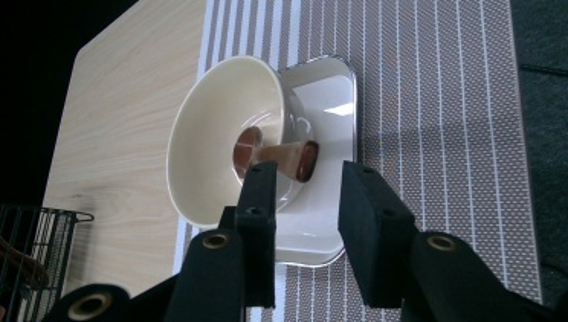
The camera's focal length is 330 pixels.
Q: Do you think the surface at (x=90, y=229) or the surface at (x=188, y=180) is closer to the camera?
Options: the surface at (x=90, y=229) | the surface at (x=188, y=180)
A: the surface at (x=188, y=180)
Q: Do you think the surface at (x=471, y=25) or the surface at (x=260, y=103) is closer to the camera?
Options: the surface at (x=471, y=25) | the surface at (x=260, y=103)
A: the surface at (x=471, y=25)
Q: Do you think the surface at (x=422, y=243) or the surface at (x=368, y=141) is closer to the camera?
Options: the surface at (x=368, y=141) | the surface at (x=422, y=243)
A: the surface at (x=422, y=243)
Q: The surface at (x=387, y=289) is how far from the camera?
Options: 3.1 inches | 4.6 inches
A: 3.1 inches
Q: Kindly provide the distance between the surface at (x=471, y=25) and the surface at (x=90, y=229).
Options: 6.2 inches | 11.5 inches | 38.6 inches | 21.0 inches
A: 21.0 inches
